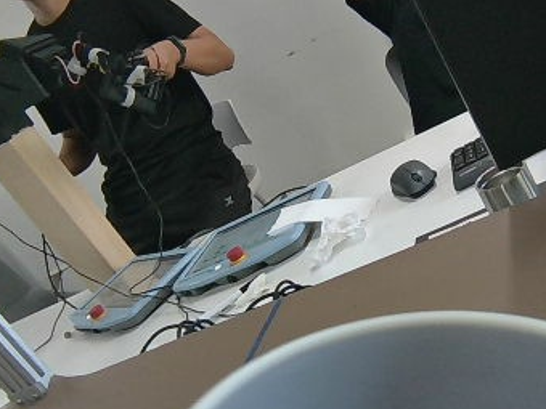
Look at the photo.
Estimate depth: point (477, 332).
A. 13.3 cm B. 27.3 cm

A.

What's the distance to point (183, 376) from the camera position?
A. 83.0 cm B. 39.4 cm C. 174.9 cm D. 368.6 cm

A.

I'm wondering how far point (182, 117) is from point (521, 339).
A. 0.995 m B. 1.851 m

B.

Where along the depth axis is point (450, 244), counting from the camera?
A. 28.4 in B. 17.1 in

A.

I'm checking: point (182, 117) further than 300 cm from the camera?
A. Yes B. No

B.

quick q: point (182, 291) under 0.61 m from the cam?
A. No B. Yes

A.

